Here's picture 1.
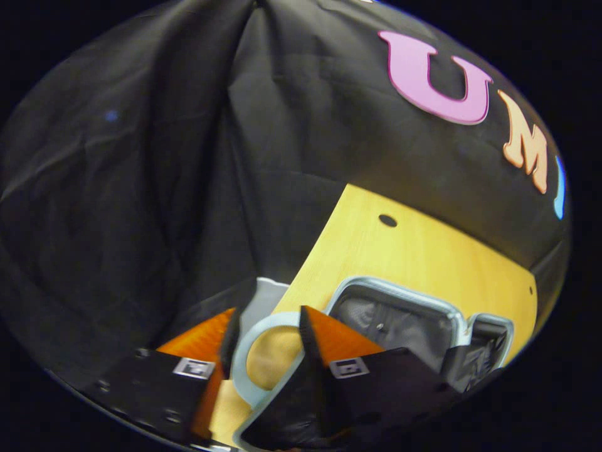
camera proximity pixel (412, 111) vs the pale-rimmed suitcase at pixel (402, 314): pale-rimmed suitcase at pixel (402, 314)
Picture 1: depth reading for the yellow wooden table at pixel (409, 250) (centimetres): 39
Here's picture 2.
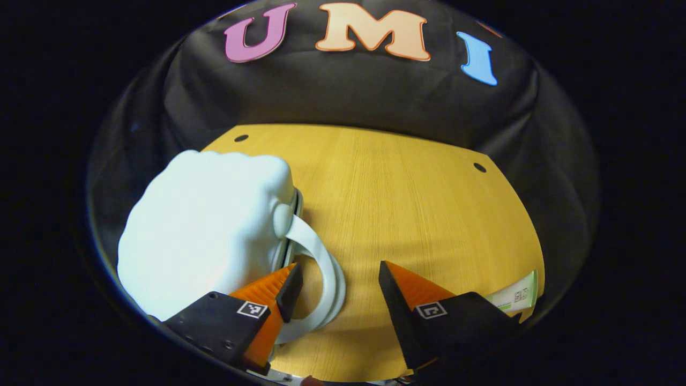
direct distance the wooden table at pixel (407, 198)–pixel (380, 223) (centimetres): 9
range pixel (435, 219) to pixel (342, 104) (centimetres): 48
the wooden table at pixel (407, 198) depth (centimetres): 34
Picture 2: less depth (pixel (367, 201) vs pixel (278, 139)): pixel (367, 201)
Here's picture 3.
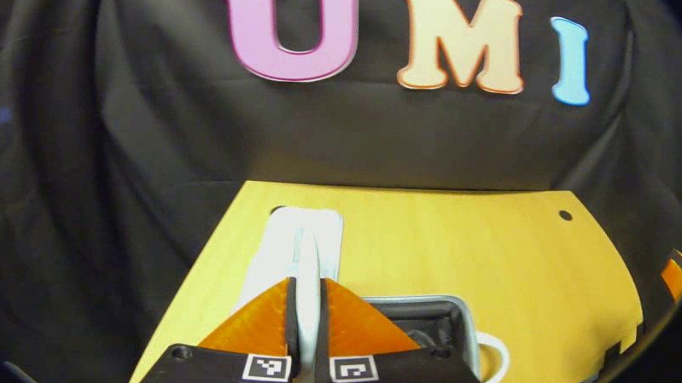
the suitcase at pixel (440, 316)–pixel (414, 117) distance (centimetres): 48
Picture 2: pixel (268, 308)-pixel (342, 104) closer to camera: pixel (268, 308)
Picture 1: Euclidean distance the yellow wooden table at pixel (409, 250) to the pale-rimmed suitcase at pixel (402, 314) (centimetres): 21
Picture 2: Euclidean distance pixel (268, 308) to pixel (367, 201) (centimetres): 29
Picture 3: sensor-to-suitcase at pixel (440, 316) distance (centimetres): 40
